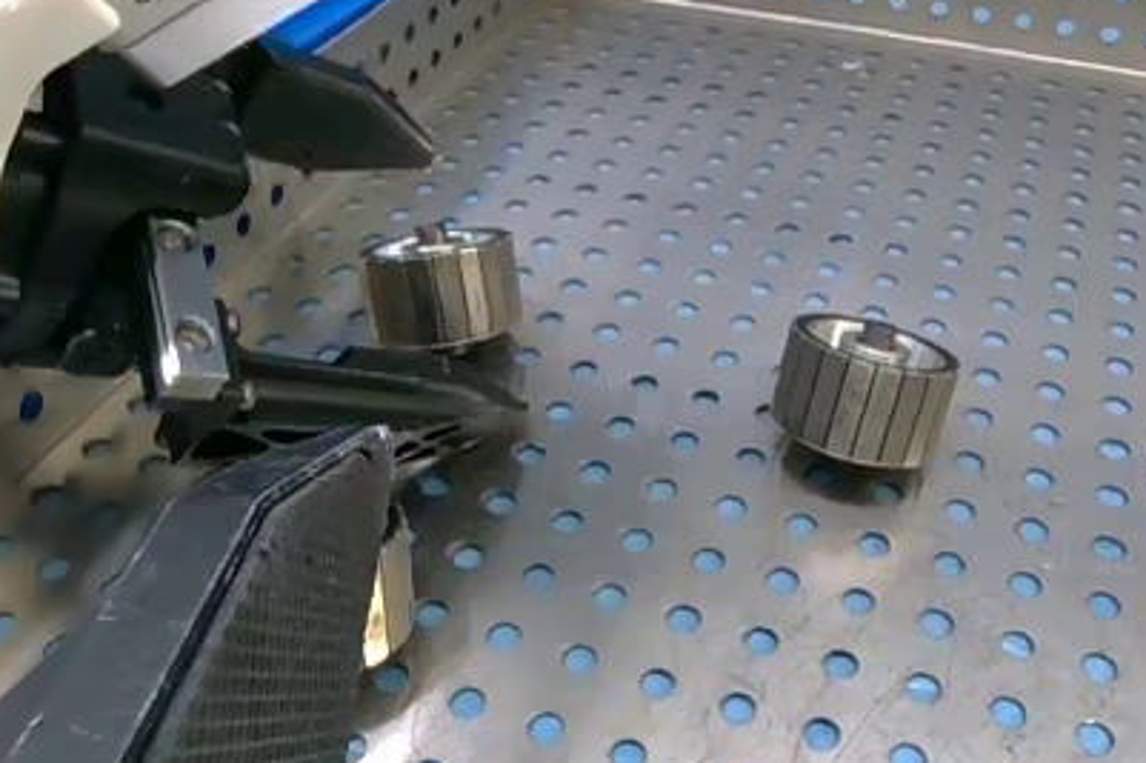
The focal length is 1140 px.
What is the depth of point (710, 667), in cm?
21.0
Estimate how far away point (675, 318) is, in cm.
28.9
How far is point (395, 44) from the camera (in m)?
0.347
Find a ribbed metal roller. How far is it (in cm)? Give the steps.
Pixel: (441, 281)
Opposite edges: (366, 296), (519, 277)
Span in pixels = sqrt((519 - 366)**2 + (296 - 277)**2) = 154 px
Real span ~ 3.6 cm
Distance from the camera = focal length * real span / span in pixels = 1140 * 3.6 / 154 = 26.6 cm
